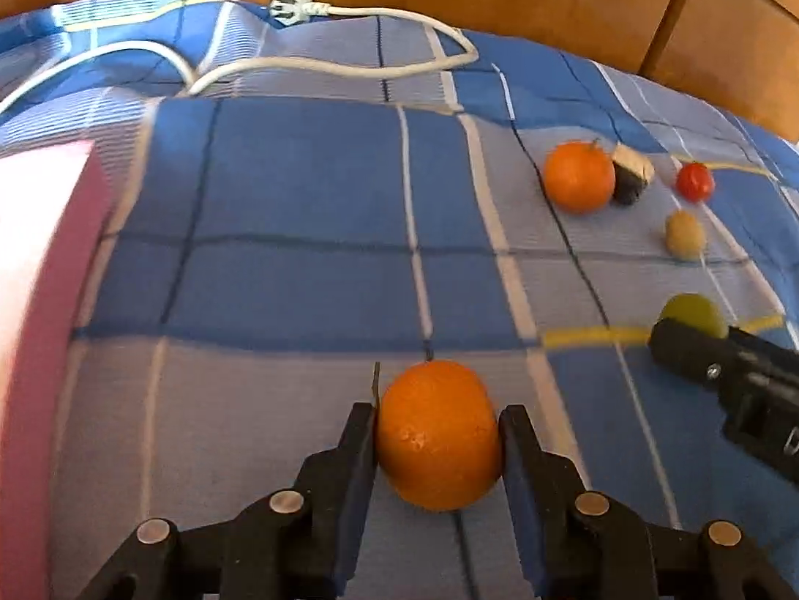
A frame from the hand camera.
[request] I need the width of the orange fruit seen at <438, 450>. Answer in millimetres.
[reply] around 29 millimetres
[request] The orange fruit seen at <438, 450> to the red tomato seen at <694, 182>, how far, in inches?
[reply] around 10.2 inches
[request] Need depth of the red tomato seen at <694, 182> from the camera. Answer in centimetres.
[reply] around 25.5 centimetres
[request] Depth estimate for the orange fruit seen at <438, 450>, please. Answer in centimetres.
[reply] around 9.5 centimetres
